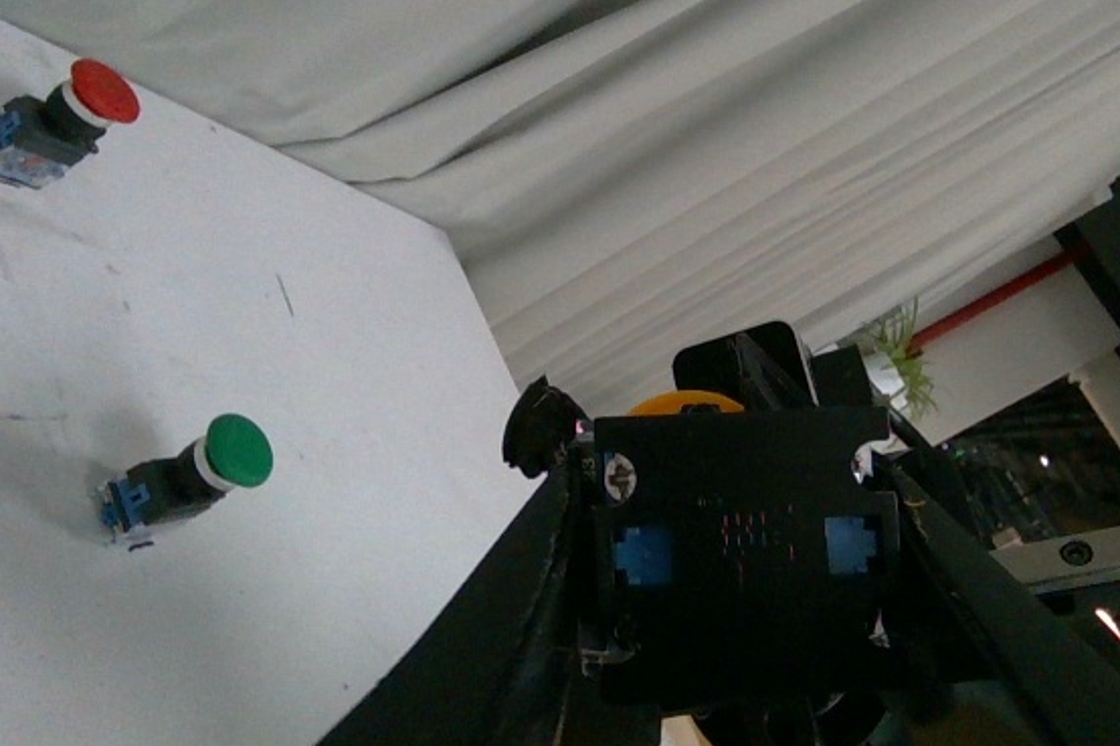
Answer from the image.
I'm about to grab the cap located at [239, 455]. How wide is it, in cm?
roughly 3.0 centimetres

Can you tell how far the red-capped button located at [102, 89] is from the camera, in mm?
roughly 419 millimetres

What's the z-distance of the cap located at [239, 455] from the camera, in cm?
roughly 37.8 centimetres

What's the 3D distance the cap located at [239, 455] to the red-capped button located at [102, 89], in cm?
roughly 21.0 centimetres

